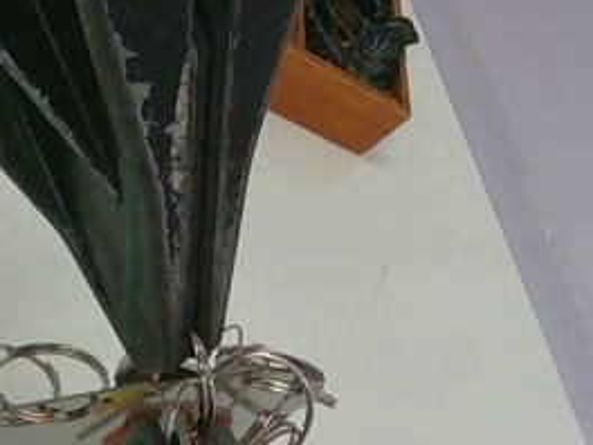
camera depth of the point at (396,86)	59.5 cm
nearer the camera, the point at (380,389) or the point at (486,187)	the point at (380,389)
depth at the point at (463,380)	57.0 cm
